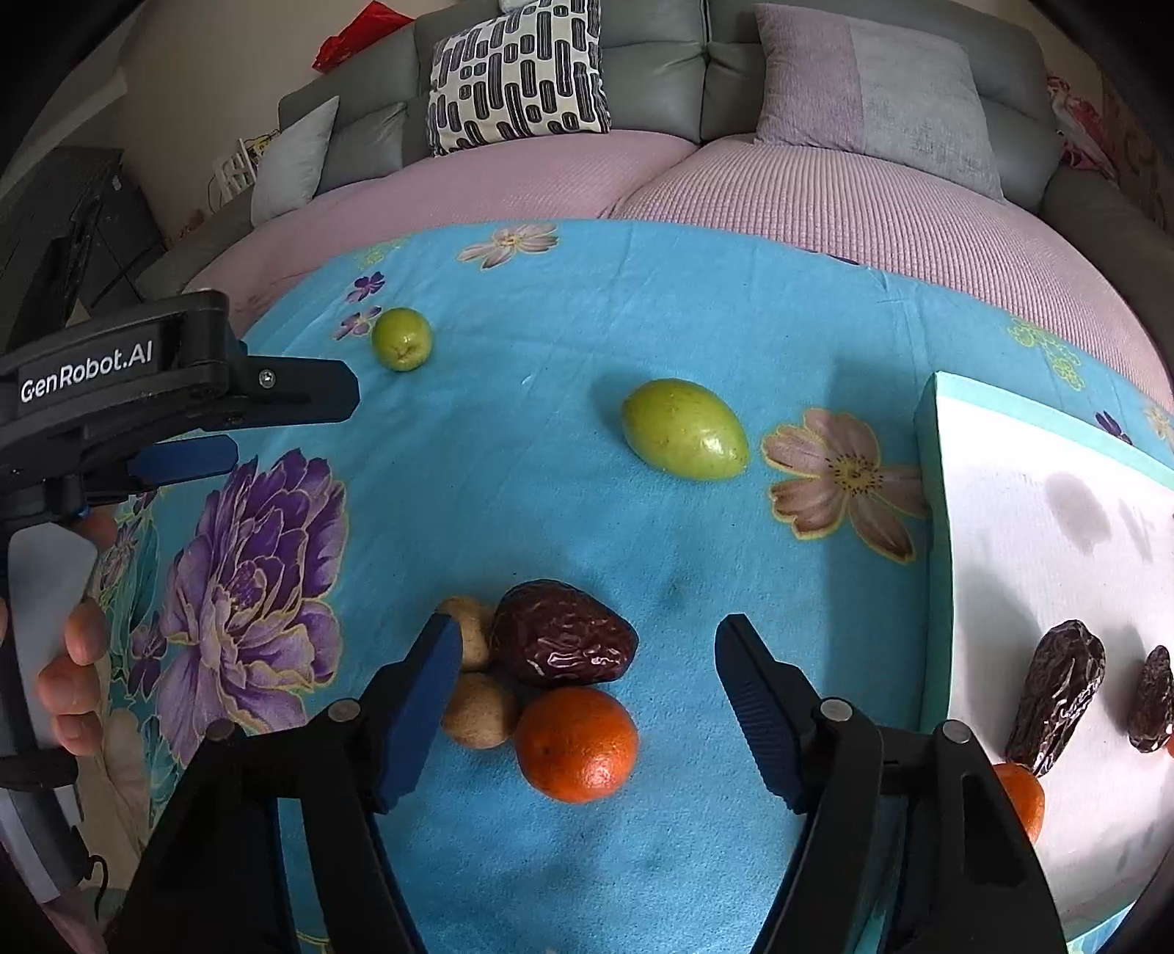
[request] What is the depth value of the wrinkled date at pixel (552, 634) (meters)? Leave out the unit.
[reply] 0.13
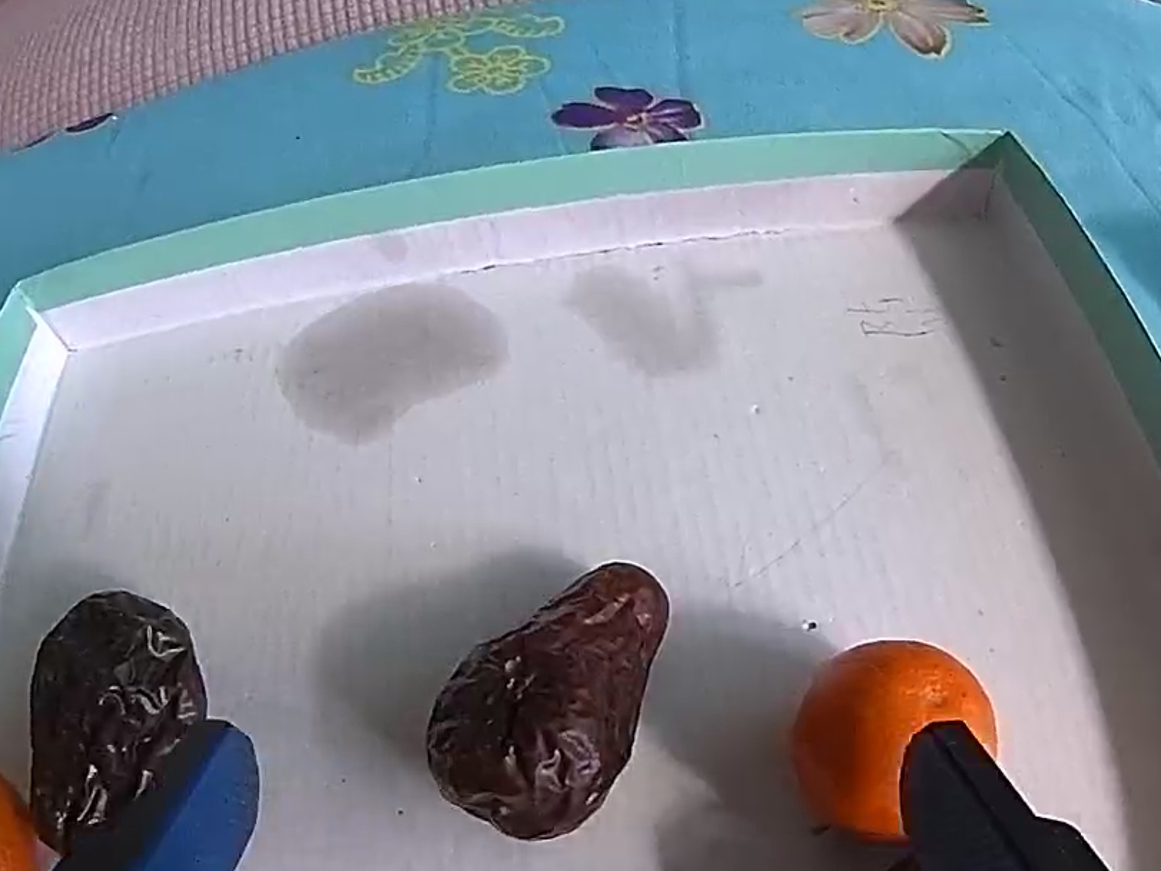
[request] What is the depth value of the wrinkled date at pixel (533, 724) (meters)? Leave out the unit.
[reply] 0.14
